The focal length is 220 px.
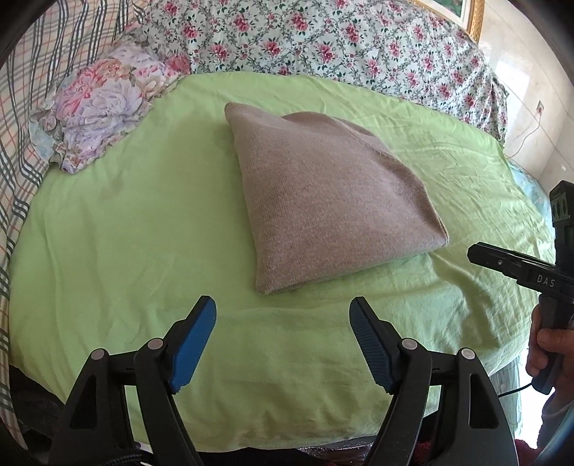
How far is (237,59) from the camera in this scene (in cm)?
43.4

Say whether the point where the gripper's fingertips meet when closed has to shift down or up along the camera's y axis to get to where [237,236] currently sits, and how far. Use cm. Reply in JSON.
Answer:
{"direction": "up", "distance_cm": 3.6}

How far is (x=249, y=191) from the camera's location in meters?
0.211

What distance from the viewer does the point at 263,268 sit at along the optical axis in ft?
0.579

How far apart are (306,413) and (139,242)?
0.757ft

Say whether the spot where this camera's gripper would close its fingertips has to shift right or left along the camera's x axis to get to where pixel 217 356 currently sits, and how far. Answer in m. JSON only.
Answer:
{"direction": "left", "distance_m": 0.052}

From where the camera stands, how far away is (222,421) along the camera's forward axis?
11.8 cm

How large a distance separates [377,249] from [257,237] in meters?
0.110

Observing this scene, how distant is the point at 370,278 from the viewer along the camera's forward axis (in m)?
0.208

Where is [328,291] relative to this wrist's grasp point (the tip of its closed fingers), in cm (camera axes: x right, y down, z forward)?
(4.0, 1.4, 6.3)

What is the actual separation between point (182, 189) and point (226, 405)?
0.810 ft

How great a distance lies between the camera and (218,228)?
0.225 meters

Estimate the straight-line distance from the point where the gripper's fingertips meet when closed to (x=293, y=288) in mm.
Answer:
59

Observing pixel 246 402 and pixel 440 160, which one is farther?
pixel 440 160

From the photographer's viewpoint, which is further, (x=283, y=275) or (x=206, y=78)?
(x=206, y=78)

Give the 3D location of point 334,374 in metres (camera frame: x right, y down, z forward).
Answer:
(0.041, 0.110, 0.151)

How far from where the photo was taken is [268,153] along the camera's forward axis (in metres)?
0.226

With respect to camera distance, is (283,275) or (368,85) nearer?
(283,275)

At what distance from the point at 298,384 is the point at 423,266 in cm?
19.6

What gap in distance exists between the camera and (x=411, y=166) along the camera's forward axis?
38.2cm

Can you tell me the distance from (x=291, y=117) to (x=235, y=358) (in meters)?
0.351

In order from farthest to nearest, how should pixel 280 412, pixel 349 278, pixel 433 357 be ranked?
1. pixel 349 278
2. pixel 280 412
3. pixel 433 357

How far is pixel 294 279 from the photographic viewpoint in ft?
0.564

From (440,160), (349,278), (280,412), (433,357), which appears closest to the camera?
(433,357)

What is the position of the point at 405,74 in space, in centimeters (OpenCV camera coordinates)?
(37.2, -50.6, 46.3)

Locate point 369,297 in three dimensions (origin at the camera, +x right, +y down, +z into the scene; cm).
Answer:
(8.2, 5.7, 19.7)

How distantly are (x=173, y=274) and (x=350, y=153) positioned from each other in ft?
0.792
